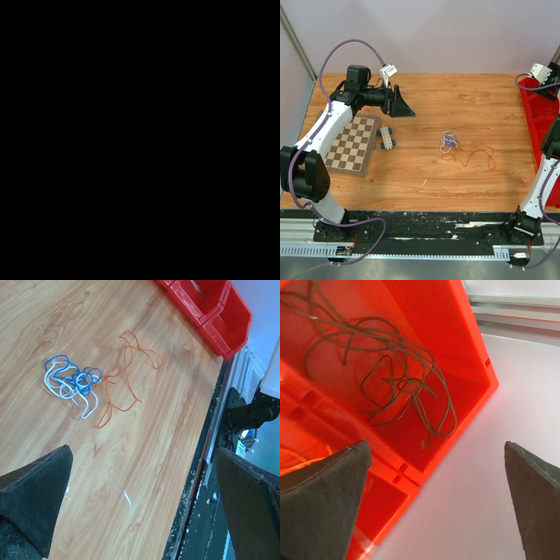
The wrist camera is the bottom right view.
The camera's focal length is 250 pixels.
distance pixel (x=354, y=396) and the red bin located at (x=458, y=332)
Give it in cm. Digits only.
10.6

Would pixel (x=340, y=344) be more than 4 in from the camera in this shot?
yep

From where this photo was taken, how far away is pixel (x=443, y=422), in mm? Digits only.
230

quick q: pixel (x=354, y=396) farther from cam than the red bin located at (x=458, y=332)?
yep

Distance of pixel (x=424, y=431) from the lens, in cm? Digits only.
23.3

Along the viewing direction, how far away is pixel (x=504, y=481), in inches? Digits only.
7.3

